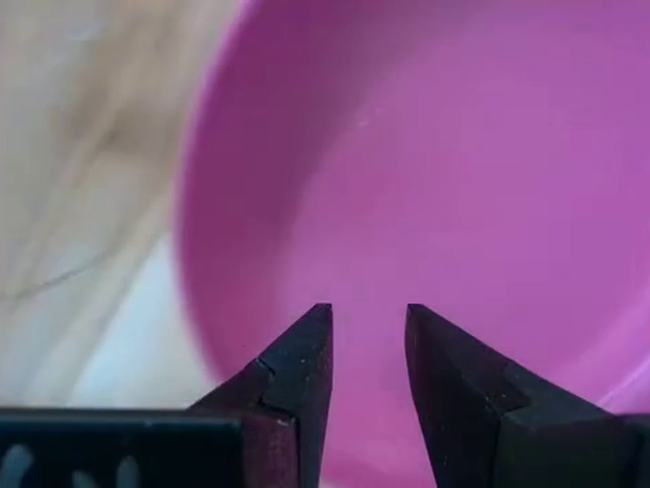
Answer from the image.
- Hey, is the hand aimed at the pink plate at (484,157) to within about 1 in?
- No.
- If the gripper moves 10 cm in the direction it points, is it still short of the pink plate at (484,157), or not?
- No.
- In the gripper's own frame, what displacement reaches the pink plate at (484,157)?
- 1.5 in right, 1.4 in up, 1.8 in forward.
